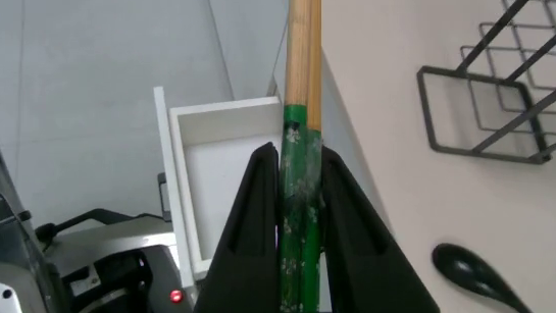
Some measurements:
**Question:** How much distance separates the camera from the surface at column 185, row 9? Tell me briefly.
**Answer:** About 1409 mm.

**Question:** Let me check the distance from the surface at column 351, row 127 to the surface at column 205, row 8. Tell me briefly.
**Answer:** Approximately 1260 mm.

**Question:** What's the 3D distance the surface at column 145, row 103 to the surface at column 274, row 123? Tell me briefly.
**Answer:** That's roughly 650 mm.

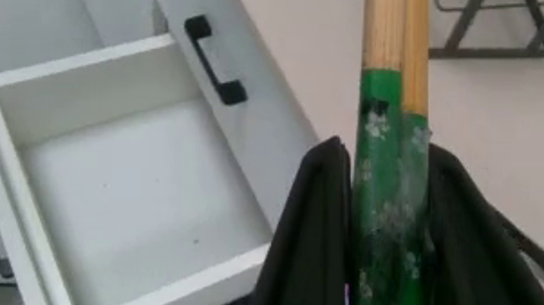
**Question:** How much distance separates the camera from the surface at column 51, row 123? Tell me briefly.
**Answer:** About 816 mm.

**Question:** Let me check the distance from the surface at column 268, row 49 to the surface at column 282, row 184. Tell me briefly.
**Answer:** Approximately 163 mm.

**Question:** What's the 3D distance the surface at column 93, row 36 to the surface at column 47, row 26? Tell me briefly.
**Answer:** That's roughly 96 mm.

